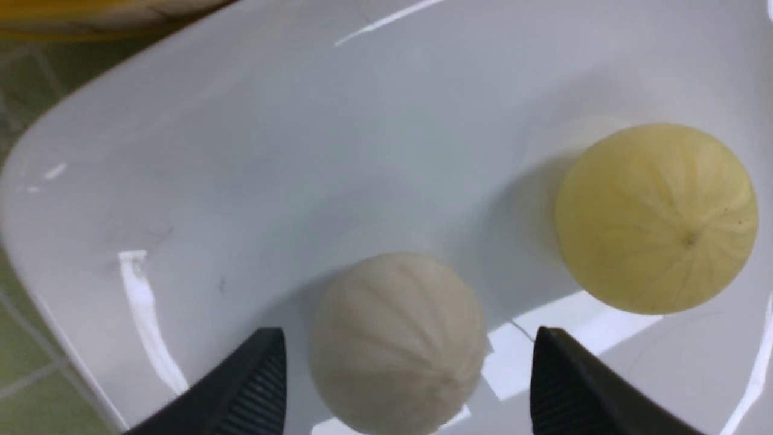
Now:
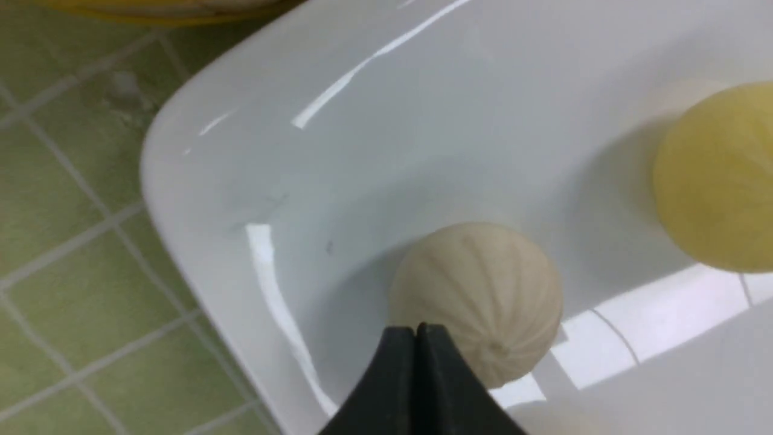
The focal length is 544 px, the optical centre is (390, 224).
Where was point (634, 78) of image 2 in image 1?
[537, 116]
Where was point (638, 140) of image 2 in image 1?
[542, 177]
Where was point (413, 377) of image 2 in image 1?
on the gripper
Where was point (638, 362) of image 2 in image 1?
hidden
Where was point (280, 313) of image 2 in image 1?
[164, 358]
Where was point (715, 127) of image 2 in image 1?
[613, 168]
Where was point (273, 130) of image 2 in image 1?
[156, 158]
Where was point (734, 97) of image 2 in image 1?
[630, 139]
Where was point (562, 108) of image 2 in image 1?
[467, 143]
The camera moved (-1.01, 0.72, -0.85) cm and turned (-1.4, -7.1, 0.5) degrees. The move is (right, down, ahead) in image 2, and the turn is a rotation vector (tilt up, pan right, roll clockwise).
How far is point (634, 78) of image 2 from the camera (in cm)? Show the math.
Same point in image 1: (537, 116)
Lens distortion: small
With the camera's turn undone = (537, 116) rotated by (1.4, 7.1, -0.5) degrees = (612, 96)
Shift in x = 612 - 634 = -22 px
Pixels from centre = 612 - 390 = 222 px
Depth = (focal length * move right - pixels from centre * move ahead) / shift = (544 * (-1.01) - 222 * (-0.85)) / (-22) = (-549.44 - (-188.7)) / (-22) = -360.74 / (-22) = 16.4 cm
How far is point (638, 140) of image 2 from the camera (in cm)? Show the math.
Same point in image 1: (542, 177)
Lens distortion: small
With the camera's turn undone = (542, 177) rotated by (1.4, 7.1, -0.5) degrees = (618, 159)
Shift in x = 618 - 638 = -20 px
Pixels from centre = 618 - 390 = 228 px
Depth = (focal length * move right - pixels from centre * move ahead) / shift = (544 * (-1.01) - 228 * (-0.85)) / (-20) = (-549.44 - (-193.8)) / (-20) = -355.64 / (-20) = 17.8 cm
